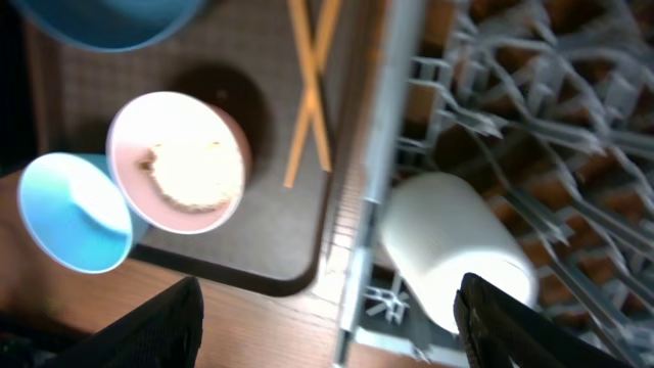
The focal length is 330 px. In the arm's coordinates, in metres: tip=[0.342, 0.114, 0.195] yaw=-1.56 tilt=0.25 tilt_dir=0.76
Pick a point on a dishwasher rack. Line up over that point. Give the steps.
Dishwasher rack: at (384, 322)
Going straight down, the gripper lands at: (364, 166)
Gap right in the picture ≈ 0.023 m
Gap up in the picture ≈ -0.110 m
Picture right, in the arm's axes = (cos(yaw), sin(yaw)) = (cos(-1.56), sin(-1.56)) = (0.011, -1.000)
Picture up, in the arm's axes = (-sin(yaw), cos(yaw)) = (1.000, 0.011)
Move = gap right × picture right + gap up × picture up = 0.023 × (0.011, -1.000) + (-0.110) × (1.000, 0.011) = (-0.110, -0.024) m
Goal = tip + move = (0.342, 0.114) + (-0.110, -0.024) = (0.232, 0.090) m
Length of the move = √((-0.110)² + (-0.024)²) = 0.113 m
Lined up to begin with (within 0.02 m)? 0.113 ≥ 0.02, so no
